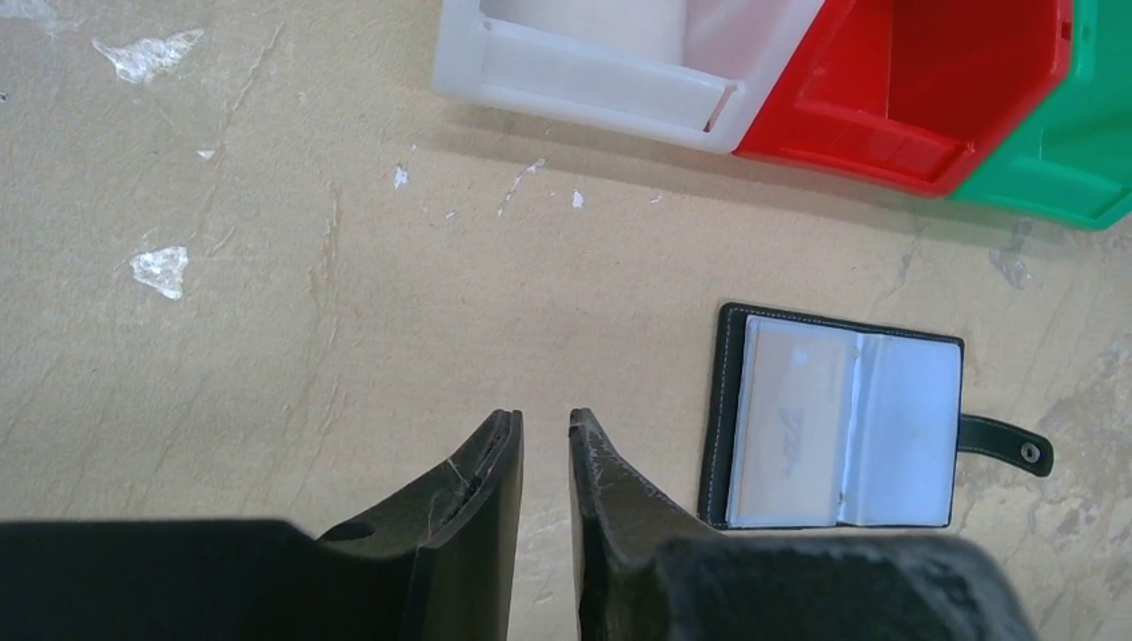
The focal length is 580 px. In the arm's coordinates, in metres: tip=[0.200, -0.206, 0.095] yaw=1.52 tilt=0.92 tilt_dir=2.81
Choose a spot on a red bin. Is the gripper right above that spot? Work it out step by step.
Red bin: pixel (917, 76)
Going straight down, the gripper lands at: (479, 397)
Error right in the picture ≈ 0.207 m
Error up in the picture ≈ 0.154 m
Picture right, in the arm's axes = (cos(yaw), sin(yaw)) = (cos(1.52), sin(1.52)) = (0.051, 0.999)
Picture up, in the arm's axes = (-sin(yaw), cos(yaw)) = (-0.999, 0.051)
Move = error right * picture right + error up * picture up = 0.207 * (0.051, 0.999) + 0.154 * (-0.999, 0.051) = (-0.143, 0.215) m
Goal = tip + move = (0.200, -0.206) + (-0.143, 0.215) = (0.057, 0.009) m
Distance to move = sqrt((-0.143)^2 + 0.215^2) = 0.258 m
Lined up (within 0.02 m)? 0.258 >= 0.02, so no
